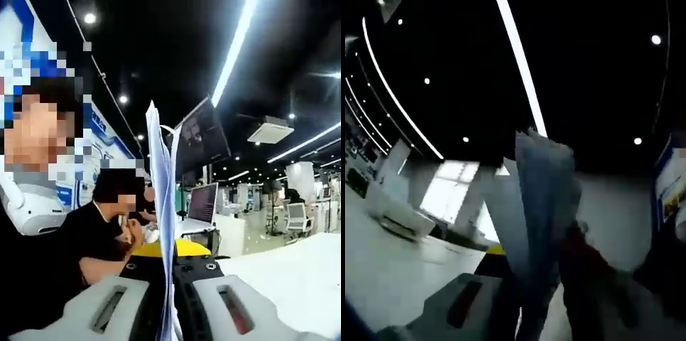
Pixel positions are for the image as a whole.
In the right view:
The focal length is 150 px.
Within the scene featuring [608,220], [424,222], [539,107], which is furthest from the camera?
[608,220]

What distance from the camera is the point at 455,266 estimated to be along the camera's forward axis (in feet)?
1.729

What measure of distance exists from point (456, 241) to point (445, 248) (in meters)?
1.773

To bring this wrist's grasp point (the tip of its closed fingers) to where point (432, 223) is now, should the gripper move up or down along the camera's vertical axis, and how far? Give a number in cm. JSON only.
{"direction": "down", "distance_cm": 23.9}

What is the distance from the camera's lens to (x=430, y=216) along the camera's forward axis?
247.6 cm

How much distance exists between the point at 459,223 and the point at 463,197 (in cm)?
69.4

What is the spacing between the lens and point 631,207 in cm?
206.7

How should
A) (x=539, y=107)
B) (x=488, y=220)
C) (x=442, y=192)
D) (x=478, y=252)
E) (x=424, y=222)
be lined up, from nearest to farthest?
(x=424, y=222) → (x=478, y=252) → (x=539, y=107) → (x=488, y=220) → (x=442, y=192)

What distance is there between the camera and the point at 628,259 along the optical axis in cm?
158.5

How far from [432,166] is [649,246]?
637.8 centimetres

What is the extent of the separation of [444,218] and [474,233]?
1.462 m

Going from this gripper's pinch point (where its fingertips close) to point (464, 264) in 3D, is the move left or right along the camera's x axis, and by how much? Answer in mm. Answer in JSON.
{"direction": "left", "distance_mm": 301}

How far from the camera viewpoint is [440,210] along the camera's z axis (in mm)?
3508

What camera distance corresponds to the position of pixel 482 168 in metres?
3.859

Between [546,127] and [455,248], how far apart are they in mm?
1915

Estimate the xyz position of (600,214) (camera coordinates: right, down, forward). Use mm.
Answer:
(1469, 783, 2254)

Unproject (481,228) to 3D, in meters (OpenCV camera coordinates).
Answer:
(-0.736, 1.170, 2.867)

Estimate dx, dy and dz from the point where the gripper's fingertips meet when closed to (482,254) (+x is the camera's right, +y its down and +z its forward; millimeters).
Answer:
(-374, 774, 1177)

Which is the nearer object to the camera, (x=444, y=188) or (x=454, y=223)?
(x=454, y=223)

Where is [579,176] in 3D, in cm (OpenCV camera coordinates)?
(129.9, 12.4, 284.8)

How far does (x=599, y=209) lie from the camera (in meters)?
2.312

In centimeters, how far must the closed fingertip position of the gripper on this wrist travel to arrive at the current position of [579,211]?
265.9

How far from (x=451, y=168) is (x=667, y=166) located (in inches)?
206.66

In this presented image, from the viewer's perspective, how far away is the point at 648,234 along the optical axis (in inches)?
64.30

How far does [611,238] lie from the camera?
1.931 meters

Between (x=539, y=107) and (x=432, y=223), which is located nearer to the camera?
(x=432, y=223)
